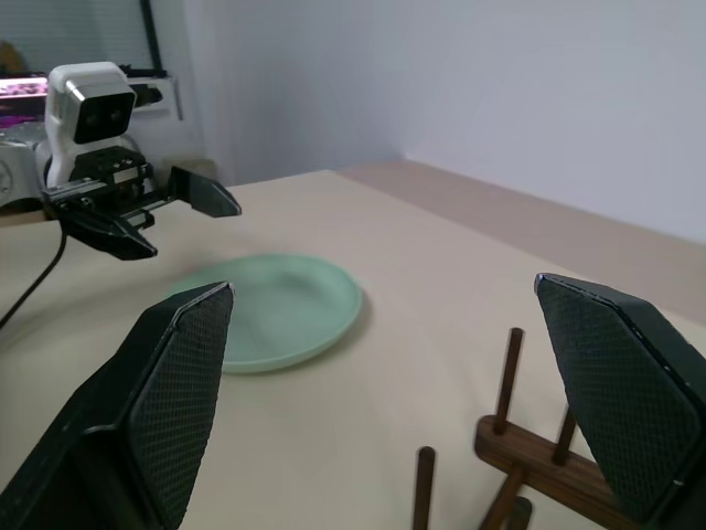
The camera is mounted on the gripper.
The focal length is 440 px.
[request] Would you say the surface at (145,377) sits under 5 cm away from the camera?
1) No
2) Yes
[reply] 1) No
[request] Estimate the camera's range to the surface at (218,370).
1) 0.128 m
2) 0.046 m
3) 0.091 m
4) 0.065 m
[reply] 3) 0.091 m
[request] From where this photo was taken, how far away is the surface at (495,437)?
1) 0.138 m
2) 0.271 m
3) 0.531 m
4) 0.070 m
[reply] 2) 0.271 m
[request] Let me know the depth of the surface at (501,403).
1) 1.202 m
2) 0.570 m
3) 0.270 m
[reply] 3) 0.270 m
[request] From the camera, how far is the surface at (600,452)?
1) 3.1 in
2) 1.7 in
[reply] 1) 3.1 in
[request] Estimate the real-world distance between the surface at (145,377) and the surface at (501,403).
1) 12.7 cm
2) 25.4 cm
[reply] 2) 25.4 cm
